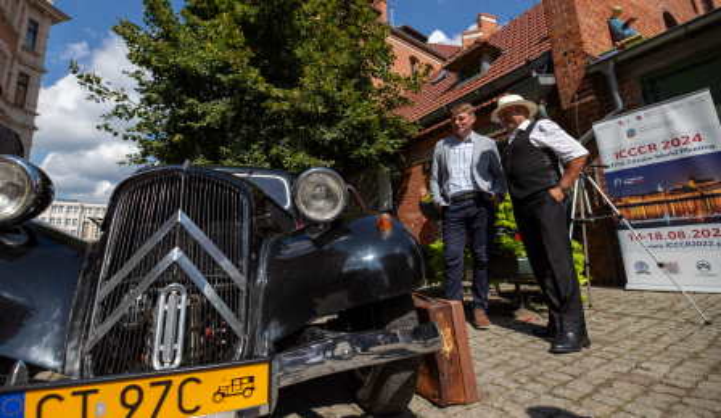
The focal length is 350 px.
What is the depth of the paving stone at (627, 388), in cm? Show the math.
Edges: (612, 381), (646, 389)
Real size ≈ 18.6 cm
Apparent size = √((646 − 612)² + (389 − 381)²) = 35 px
Distance = focal length × real size / apparent size = 350 × 18.6 / 35 = 186.0 cm
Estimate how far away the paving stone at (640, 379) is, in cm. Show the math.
Edges: (622, 375), (654, 382)
Real size ≈ 18.8 cm
Apparent size = √((654 − 622)² + (382 − 375)²) = 33 px
Distance = focal length × real size / apparent size = 350 × 18.8 / 33 = 199.4 cm
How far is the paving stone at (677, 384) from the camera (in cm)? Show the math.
Edges: (661, 381), (696, 383)
Real size ≈ 18.8 cm
Apparent size = √((696 − 661)² + (383 − 381)²) = 35 px
Distance = focal length × real size / apparent size = 350 × 18.8 / 35 = 188.0 cm
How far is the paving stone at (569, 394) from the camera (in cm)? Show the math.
Edges: (552, 391), (583, 395)
Real size ≈ 16.7 cm
Apparent size = √((583 − 552)² + (395 − 391)²) = 31 px
Distance = focal length × real size / apparent size = 350 × 16.7 / 31 = 188.5 cm
